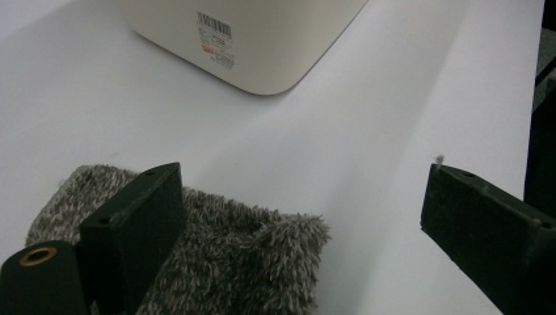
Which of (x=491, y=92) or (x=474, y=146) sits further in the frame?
(x=491, y=92)

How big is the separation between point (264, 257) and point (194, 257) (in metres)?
0.050

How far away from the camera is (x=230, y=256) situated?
146 millimetres

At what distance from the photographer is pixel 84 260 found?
0.063 metres

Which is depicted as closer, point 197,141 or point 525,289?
point 525,289

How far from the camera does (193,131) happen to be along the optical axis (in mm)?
205

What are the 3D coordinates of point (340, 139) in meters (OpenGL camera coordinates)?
(0.046, 0.013, -0.210)

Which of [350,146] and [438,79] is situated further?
[438,79]

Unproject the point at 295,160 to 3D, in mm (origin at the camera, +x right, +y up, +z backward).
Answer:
(12, -2, -199)

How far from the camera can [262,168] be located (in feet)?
0.637

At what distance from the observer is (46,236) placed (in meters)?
0.143

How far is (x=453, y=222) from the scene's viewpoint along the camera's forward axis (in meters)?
0.086

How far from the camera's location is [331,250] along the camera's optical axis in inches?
6.67

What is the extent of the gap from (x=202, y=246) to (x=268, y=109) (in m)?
0.114

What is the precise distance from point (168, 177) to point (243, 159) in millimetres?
113

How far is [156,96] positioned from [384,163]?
0.585 feet

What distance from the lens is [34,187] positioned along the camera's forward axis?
0.585ft

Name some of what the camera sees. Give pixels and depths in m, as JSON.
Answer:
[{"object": "cloth", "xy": [224, 263], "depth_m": 0.146}, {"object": "barcode label", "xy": [217, 40], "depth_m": 0.187}]
